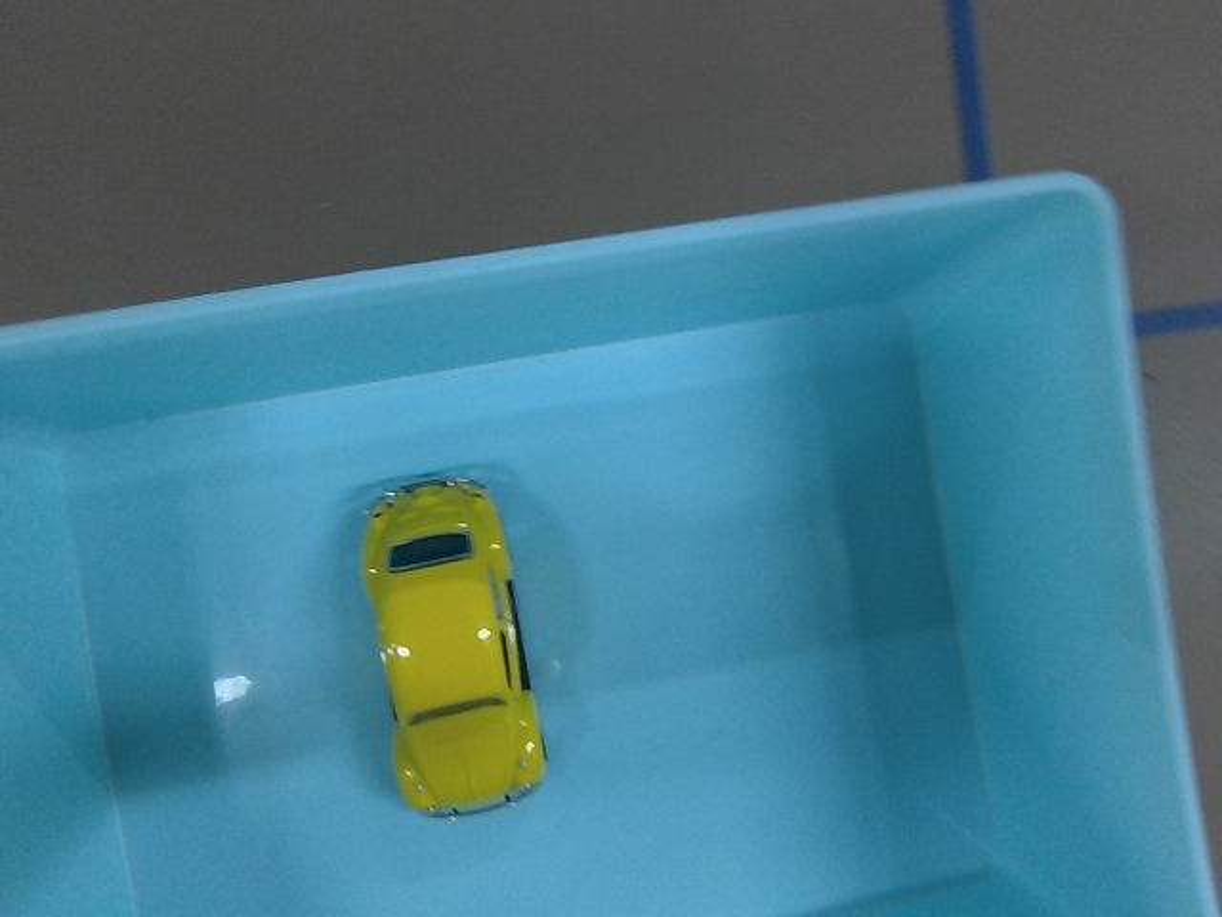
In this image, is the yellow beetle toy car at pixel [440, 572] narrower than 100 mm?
Yes.
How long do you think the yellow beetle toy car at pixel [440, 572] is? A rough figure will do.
104 mm.
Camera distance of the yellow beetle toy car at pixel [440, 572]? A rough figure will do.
268 mm.
